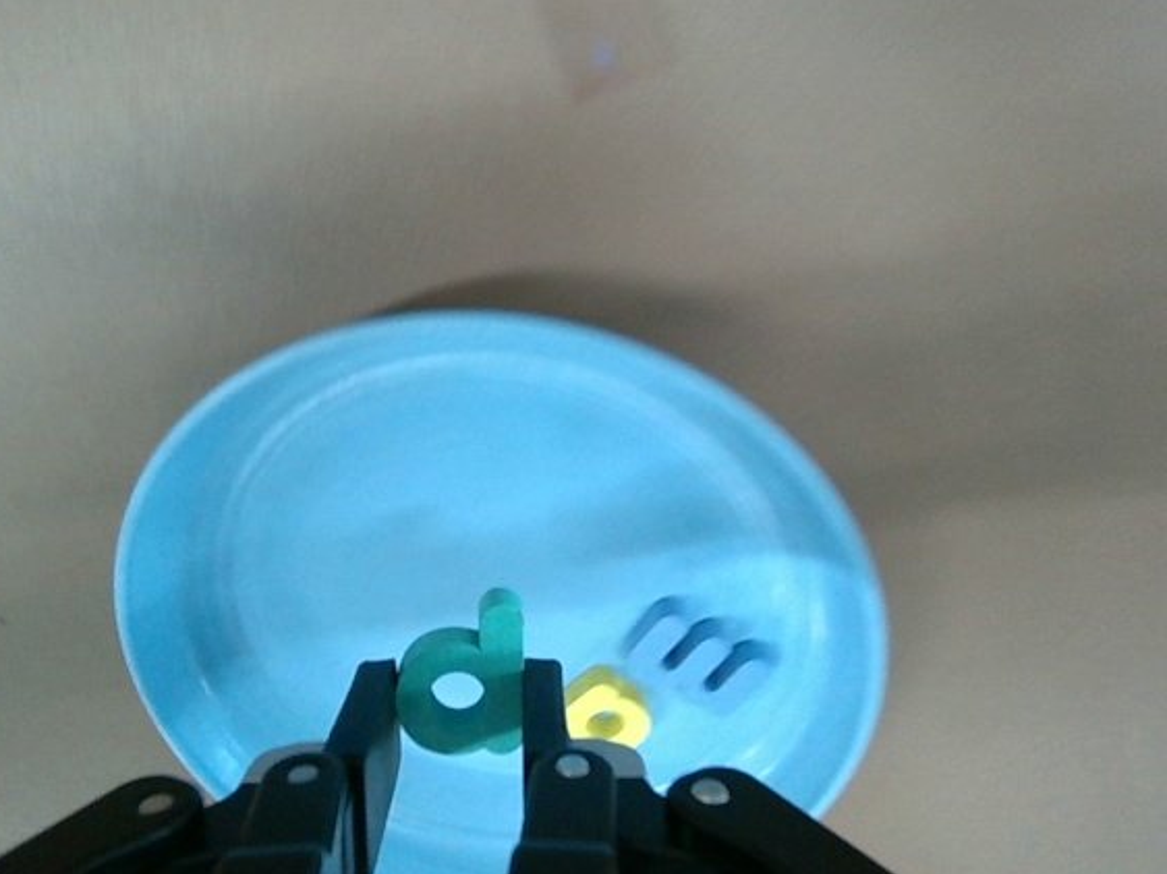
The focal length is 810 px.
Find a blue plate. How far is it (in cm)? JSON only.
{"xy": [394, 467], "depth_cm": 20.9}
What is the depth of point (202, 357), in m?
0.210
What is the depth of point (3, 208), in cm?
20.0
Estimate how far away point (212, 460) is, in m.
0.201
